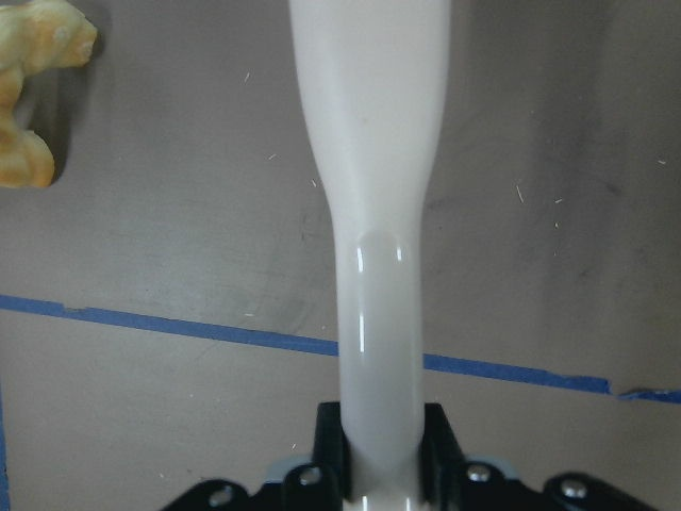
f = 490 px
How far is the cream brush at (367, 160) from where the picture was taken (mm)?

125 millimeters.

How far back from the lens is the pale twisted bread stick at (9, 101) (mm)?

251 millimeters.

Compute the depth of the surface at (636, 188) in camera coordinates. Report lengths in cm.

26.4 centimeters.

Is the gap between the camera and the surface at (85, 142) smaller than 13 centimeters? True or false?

False.

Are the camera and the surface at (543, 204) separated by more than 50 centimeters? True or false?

False.

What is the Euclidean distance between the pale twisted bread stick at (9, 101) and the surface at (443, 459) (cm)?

26.7 centimeters.

